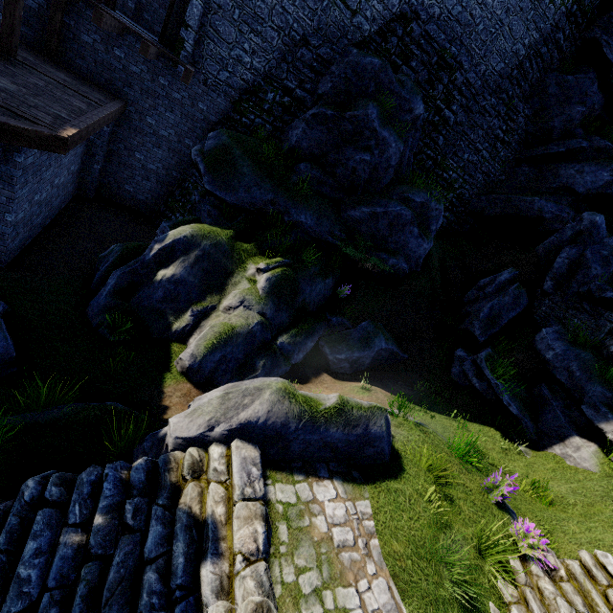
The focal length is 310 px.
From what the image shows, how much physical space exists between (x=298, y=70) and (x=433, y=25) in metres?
5.99

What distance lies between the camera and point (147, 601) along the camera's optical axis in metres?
3.23

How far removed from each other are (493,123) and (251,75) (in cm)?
1218

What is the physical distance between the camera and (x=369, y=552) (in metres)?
4.44

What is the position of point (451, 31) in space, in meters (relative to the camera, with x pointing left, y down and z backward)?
(-6.19, -11.75, -13.08)

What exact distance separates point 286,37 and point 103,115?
765cm

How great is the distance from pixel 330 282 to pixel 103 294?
6.87 metres

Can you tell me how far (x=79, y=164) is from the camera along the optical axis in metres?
11.4

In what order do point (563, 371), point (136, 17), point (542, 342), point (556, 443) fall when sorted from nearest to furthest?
point (556, 443) < point (563, 371) < point (542, 342) < point (136, 17)

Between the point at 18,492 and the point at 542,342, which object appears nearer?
the point at 18,492

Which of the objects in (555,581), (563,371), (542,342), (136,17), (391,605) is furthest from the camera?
(136,17)

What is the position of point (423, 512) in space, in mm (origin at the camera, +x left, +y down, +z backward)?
(-2016, 3546, -5266)

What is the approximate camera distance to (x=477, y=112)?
15.1 metres

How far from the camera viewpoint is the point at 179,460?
438 cm

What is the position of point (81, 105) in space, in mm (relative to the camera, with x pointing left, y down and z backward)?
(6263, -5596, -8547)

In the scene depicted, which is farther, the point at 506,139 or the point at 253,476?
the point at 506,139

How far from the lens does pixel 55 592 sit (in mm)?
3264

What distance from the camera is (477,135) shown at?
15.7 m

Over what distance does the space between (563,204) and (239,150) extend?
16.4 meters

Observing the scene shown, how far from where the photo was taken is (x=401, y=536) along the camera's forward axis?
15.8 ft

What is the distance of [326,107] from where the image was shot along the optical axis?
35.9 feet

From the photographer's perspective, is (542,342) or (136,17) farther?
(136,17)

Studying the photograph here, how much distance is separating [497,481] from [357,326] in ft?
19.7
